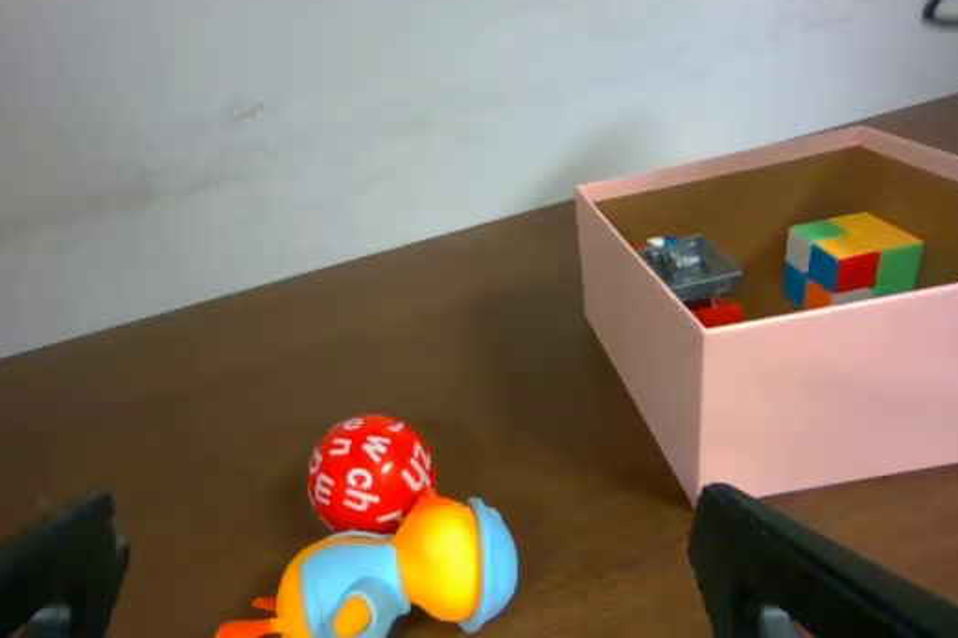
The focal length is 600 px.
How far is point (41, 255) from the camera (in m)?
0.586
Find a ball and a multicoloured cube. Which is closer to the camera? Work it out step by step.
Ball: at (371, 472), depth ~ 28.7 cm
Multicoloured cube: at (855, 259), depth ~ 34.2 cm
Compare the depths: 28.7 < 34.2
Answer: ball
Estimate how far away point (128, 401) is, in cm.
49.5
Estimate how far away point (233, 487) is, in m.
0.374
